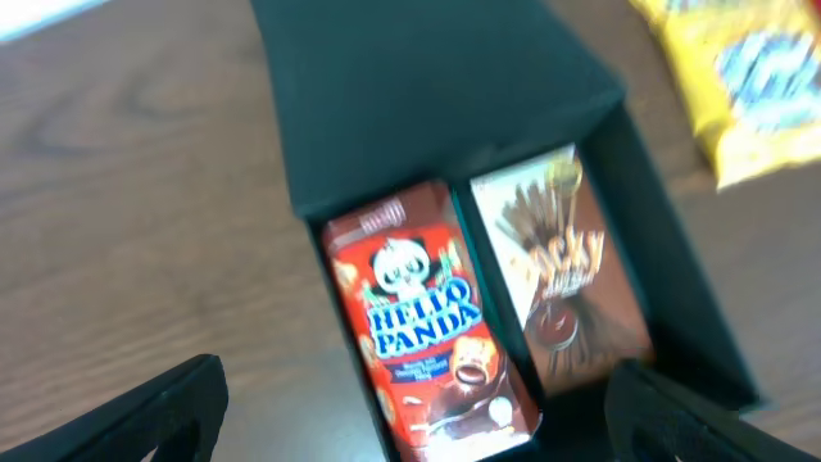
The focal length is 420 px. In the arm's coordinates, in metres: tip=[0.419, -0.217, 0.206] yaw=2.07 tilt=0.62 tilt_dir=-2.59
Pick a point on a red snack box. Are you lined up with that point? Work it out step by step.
Red snack box: at (459, 411)
Going straight down, the gripper lands at: (419, 336)
Gap right in the image ≈ 0.020 m
Gap up in the image ≈ -0.036 m
Image right, in the arm's axes = (cos(yaw), sin(yaw)) = (cos(2.07), sin(2.07)) = (-0.479, 0.878)
Image up, in the arm's axes = (-sin(yaw), cos(yaw)) = (-0.878, -0.479)
Move = gap right × image right + gap up × image up = 0.020 × (-0.479, 0.878) + (-0.036) × (-0.878, -0.479) = (0.022, 0.035) m
Goal = tip + move = (0.419, -0.217) + (0.022, 0.035) = (0.441, -0.182) m
Length of the move = √(0.022² + 0.035²) = 0.041 m
Lined up (within 0.02 m)? 0.041 ≥ 0.02, so no
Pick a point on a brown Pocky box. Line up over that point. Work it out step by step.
Brown Pocky box: at (574, 302)
Going straight down, the gripper lands at: (419, 336)
Gap right in the image ≈ 0.099 m
Gap up in the image ≈ 0.018 m
Image right, in the arm's axes = (cos(yaw), sin(yaw)) = (cos(2.07), sin(2.07)) = (-0.479, 0.878)
Image up, in the arm's axes = (-sin(yaw), cos(yaw)) = (-0.878, -0.479)
Move = gap right × image right + gap up × image up = 0.099 × (-0.479, 0.878) + 0.018 × (-0.878, -0.479) = (-0.063, 0.078) m
Goal = tip + move = (0.419, -0.217) + (-0.063, 0.078) = (0.356, -0.139) m
Length of the move = √((-0.063)² + 0.078²) = 0.100 m
Already lined up (within 0.02 m)? 0.100 ≥ 0.02, so no
